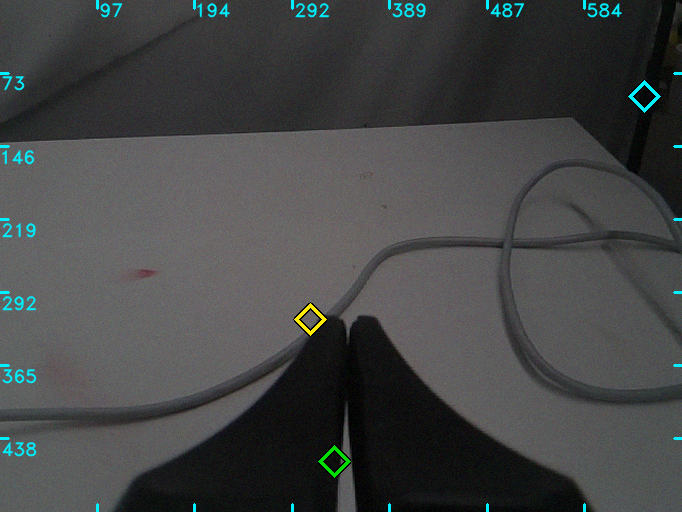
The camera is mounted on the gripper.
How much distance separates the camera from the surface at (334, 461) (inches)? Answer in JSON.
{"estimate_in": 2.5}
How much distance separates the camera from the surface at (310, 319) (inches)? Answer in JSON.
{"estimate_in": 15.1}
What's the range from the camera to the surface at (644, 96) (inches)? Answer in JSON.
{"estimate_in": 34.0}
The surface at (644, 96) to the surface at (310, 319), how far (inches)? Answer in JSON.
{"estimate_in": 29.9}
